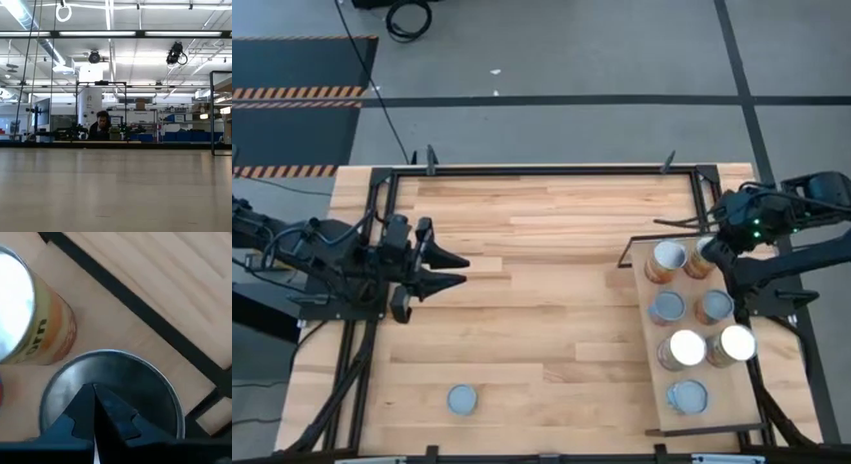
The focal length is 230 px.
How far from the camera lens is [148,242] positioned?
0.364 m

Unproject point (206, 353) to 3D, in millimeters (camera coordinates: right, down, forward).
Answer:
(124, 8, 350)

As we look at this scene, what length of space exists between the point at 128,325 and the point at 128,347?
0.019m

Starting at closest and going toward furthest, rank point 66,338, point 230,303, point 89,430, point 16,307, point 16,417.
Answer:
point 89,430 < point 16,307 < point 66,338 < point 16,417 < point 230,303

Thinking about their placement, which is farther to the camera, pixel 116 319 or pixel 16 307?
pixel 116 319

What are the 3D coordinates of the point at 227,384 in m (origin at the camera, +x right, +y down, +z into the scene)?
(0.083, 0.028, 0.193)

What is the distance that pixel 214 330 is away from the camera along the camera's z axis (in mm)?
352

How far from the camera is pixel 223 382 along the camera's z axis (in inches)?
7.60

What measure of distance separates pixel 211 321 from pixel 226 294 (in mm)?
42

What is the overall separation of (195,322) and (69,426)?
320 millimetres

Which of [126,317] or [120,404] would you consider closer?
[120,404]

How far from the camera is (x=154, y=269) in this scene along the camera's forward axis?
1.185 ft

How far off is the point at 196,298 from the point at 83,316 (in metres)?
0.210

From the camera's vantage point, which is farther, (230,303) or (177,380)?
(230,303)

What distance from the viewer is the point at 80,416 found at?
0.233ft

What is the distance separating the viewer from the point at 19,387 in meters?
0.208

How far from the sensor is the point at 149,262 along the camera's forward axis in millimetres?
362

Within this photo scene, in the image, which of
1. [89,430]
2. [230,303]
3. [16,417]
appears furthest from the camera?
[230,303]

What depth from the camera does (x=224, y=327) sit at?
13.84 inches

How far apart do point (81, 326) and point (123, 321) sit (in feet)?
0.125

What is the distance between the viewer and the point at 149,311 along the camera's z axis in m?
0.186

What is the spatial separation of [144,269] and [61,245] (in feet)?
0.630

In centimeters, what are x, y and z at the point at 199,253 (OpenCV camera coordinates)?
(11.7, -13.5, 36.0)
